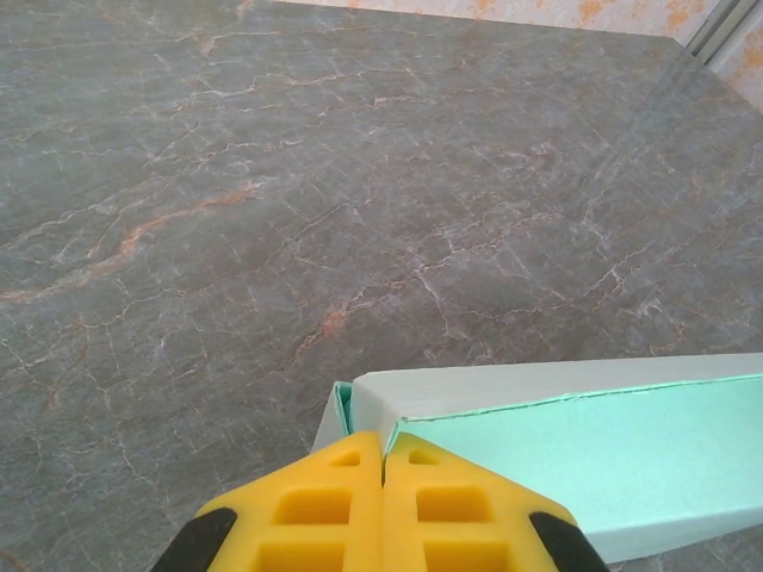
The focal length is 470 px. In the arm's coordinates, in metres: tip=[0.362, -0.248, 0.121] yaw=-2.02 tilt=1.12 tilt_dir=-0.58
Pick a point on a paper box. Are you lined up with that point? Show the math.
Paper box: at (596, 465)
Spot straight below the gripper: (381, 460)
Gap right in the image ~ 0.052 m
Gap up in the image ~ 0.003 m
Image right, in the arm's axes = (cos(yaw), sin(yaw)) = (cos(-2.02), sin(-2.02)) = (-0.434, -0.901)
Image up, in the arm's axes = (-sin(yaw), cos(yaw)) = (0.901, -0.434)
Move = gap right * image right + gap up * image up = 0.052 * (-0.434, -0.901) + 0.003 * (0.901, -0.434) = (-0.020, -0.048) m
Goal = tip + move = (0.362, -0.248) + (-0.020, -0.048) = (0.342, -0.296) m
Distance to move = sqrt((-0.020)**2 + (-0.048)**2) = 0.052 m
Lined up (within 0.02 m)? 0.052 >= 0.02, so no
